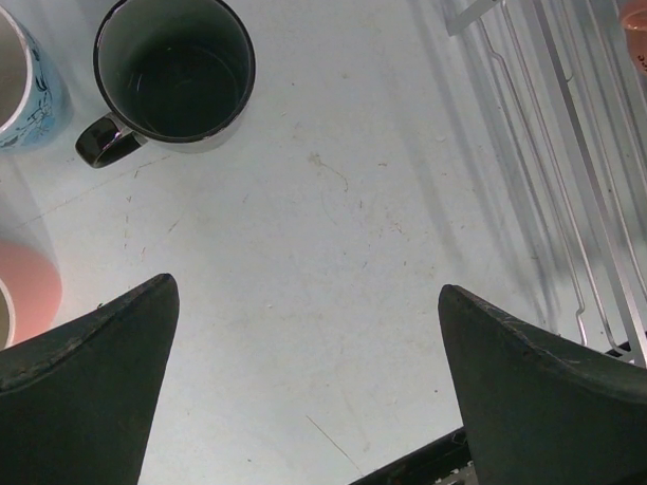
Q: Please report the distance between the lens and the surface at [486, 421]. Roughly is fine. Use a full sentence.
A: The z-distance from the camera to the surface at [486, 421] is 11 centimeters.
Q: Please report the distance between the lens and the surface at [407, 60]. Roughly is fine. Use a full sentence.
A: The z-distance from the camera to the surface at [407, 60] is 37 centimeters.
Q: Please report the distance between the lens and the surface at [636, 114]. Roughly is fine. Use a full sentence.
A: The z-distance from the camera to the surface at [636, 114] is 42 centimeters.
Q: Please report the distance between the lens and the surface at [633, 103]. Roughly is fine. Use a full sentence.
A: The z-distance from the camera to the surface at [633, 103] is 42 centimeters.
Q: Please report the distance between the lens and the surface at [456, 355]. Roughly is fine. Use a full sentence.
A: The z-distance from the camera to the surface at [456, 355] is 13 centimeters.
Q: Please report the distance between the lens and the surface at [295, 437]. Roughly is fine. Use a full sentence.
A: The z-distance from the camera to the surface at [295, 437] is 38 centimeters.
